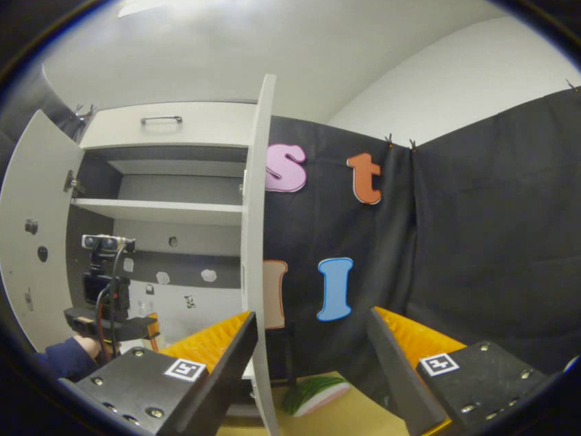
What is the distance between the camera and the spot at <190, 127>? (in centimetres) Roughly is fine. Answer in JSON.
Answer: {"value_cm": 48}
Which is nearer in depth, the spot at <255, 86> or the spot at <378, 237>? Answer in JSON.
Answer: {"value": "spot at <378, 237>"}
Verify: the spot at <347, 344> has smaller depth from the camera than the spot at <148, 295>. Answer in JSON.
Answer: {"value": false}
